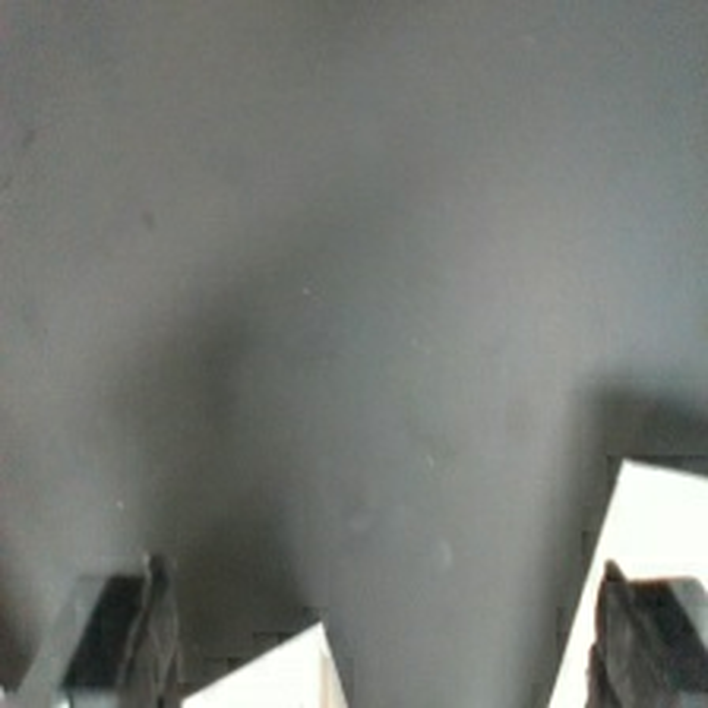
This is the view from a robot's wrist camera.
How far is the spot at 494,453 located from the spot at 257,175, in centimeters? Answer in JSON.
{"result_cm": 9.6}
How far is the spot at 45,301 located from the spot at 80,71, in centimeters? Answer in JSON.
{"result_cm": 4.1}
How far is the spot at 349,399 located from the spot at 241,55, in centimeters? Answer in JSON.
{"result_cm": 6.7}
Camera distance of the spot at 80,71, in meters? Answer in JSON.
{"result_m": 0.129}
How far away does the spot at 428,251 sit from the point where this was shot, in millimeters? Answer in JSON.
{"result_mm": 150}
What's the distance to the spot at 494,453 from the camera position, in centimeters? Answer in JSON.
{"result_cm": 17.4}
